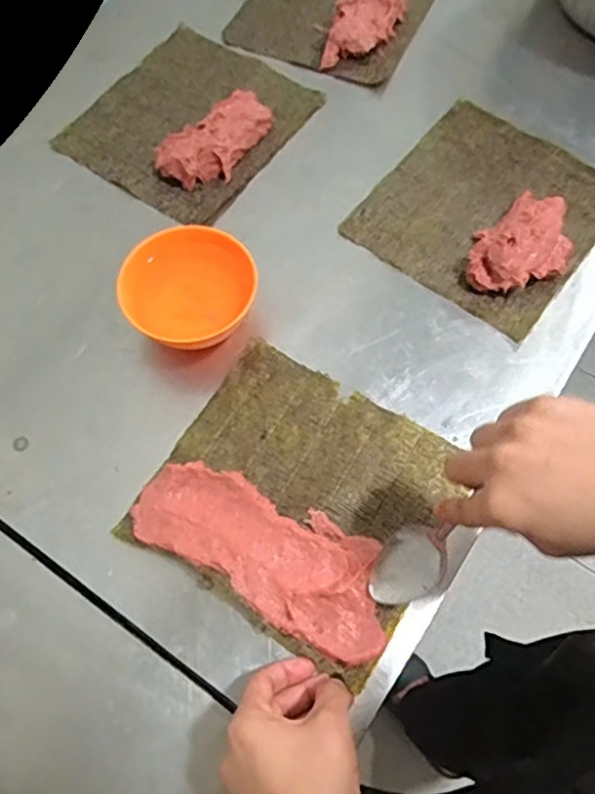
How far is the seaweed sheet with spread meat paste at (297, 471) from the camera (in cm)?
44.1
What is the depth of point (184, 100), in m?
0.571
